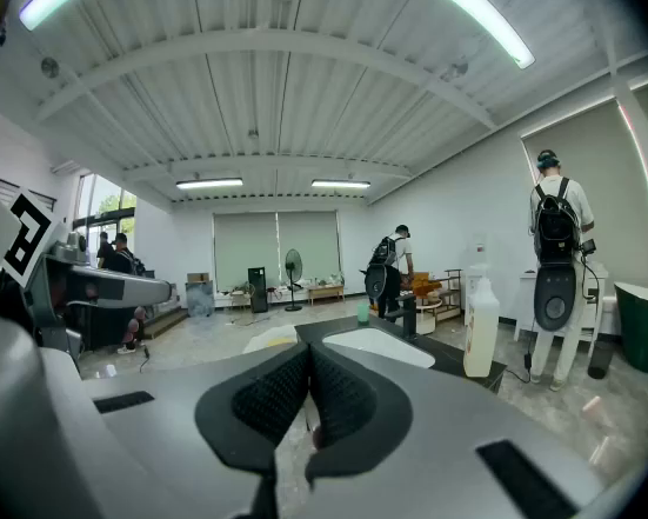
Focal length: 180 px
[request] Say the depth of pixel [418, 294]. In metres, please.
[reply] 3.083 m
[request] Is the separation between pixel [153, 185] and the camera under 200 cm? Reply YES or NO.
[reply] NO
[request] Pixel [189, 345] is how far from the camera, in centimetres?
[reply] 227.2 cm
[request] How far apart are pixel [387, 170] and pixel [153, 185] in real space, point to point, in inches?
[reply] 207.3 in
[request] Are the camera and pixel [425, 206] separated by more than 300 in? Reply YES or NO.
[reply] NO
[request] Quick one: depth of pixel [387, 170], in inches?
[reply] 135.3 in
